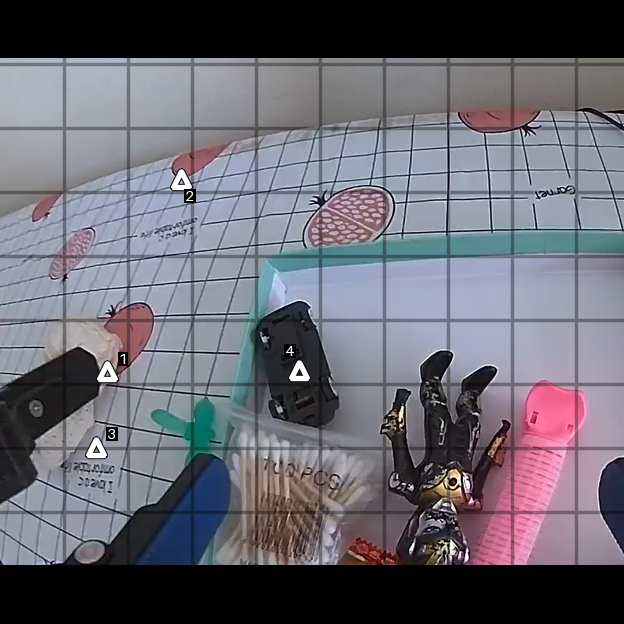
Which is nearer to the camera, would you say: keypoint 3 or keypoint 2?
Keypoint 3.
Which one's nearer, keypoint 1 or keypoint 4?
Keypoint 4.
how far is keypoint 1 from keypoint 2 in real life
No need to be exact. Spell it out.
Eight inches.
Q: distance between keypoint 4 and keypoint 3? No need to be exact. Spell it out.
Seven inches.
